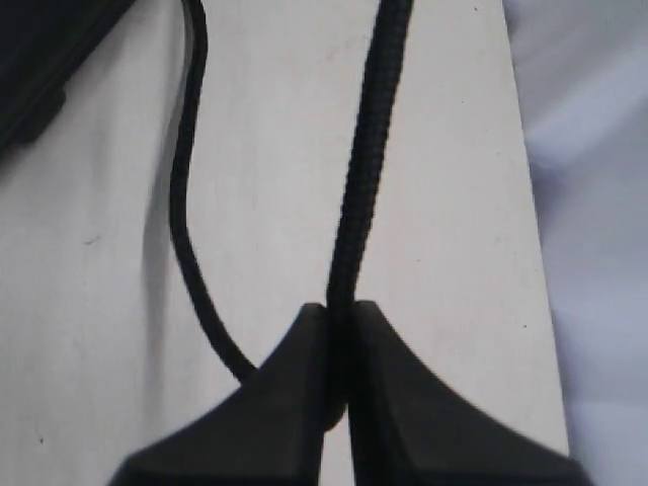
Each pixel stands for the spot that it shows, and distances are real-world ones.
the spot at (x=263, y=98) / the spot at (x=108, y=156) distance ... 4 in
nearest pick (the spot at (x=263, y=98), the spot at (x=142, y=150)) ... The spot at (x=142, y=150)
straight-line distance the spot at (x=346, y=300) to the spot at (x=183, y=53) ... 8 in
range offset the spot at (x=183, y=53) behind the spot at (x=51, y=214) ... 2 in
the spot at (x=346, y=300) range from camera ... 4 in
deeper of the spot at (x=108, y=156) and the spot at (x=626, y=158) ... The spot at (x=626, y=158)
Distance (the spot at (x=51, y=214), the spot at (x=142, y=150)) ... 2 in
